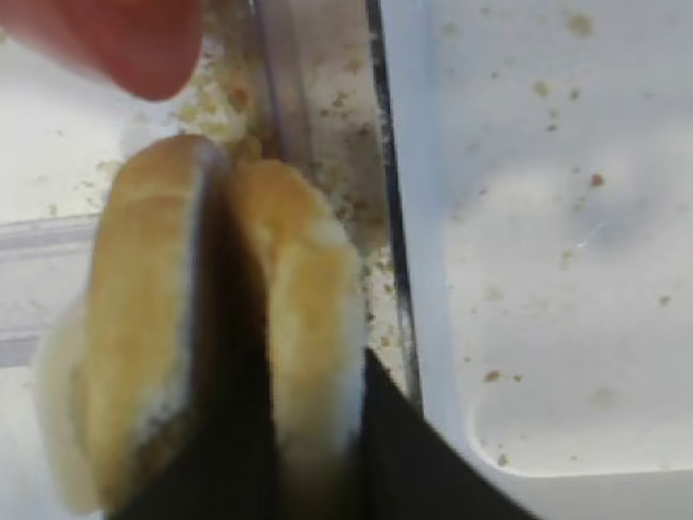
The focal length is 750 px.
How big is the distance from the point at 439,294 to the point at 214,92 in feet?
0.23

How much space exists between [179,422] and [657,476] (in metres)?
0.14

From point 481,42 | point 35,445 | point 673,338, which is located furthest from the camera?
point 35,445

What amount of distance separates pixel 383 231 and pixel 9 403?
0.365ft

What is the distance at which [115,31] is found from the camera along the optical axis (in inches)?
4.02

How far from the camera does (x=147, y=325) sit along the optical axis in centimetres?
9.7

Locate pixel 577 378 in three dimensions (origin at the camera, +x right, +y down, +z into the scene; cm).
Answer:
(5.6, 2.8, 18.6)

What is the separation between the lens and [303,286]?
0.300 ft

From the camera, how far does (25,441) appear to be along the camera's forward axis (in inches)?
8.08

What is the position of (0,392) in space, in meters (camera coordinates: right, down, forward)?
(-0.092, 0.035, 0.198)

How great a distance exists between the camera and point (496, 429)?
0.19 metres

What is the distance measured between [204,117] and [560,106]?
3.02 inches

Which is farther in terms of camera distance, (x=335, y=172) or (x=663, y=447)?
(x=663, y=447)

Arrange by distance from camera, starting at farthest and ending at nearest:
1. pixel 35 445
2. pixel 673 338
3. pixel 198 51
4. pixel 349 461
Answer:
pixel 35 445 → pixel 673 338 → pixel 198 51 → pixel 349 461

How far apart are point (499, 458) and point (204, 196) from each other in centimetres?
12.1

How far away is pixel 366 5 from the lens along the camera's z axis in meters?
0.15

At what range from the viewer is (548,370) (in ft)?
0.61

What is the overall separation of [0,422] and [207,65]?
116 millimetres

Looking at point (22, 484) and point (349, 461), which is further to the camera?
point (22, 484)

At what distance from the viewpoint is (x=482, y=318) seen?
181 millimetres

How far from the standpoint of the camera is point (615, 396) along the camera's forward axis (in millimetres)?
188

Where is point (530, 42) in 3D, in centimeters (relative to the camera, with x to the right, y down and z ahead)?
(3.7, -4.4, 15.3)

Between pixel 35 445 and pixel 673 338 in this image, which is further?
pixel 35 445
